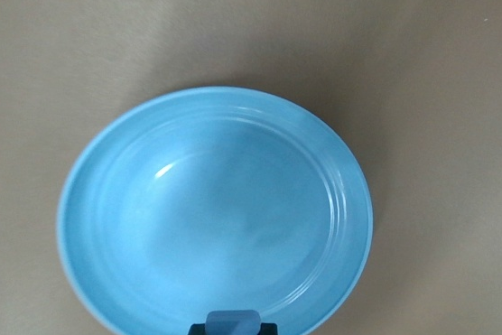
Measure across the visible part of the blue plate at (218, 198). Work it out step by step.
True span: about 19.2 cm
Edges: (58, 233), (370, 205)
Span in the image = sqrt((370 - 58)^2 + (233 - 205)^2) = 313 px
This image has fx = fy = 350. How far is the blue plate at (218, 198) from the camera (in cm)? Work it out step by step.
Depth = focal length * true span / span in the image = 350 * 19.2 / 313 = 21.5 cm
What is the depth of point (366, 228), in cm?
23.1
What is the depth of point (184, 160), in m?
0.217
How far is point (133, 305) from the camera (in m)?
0.248
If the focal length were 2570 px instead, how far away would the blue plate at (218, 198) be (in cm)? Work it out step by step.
Depth = focal length * true span / span in the image = 2570 * 19.2 / 313 = 157.6 cm
